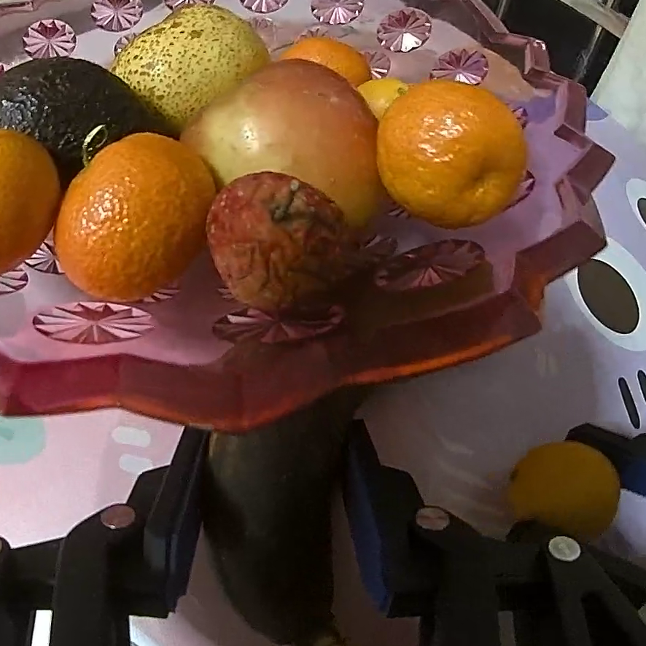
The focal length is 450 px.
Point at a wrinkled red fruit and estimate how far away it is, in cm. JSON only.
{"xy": [278, 243], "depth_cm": 8.7}
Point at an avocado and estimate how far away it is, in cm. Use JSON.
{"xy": [60, 108], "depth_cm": 11.1}
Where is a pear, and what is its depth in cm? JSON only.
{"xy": [191, 57], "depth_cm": 13.9}
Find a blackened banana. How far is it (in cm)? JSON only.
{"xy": [271, 556], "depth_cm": 9.4}
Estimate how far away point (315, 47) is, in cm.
15.7
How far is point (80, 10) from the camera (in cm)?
18.5
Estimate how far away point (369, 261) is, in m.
0.119
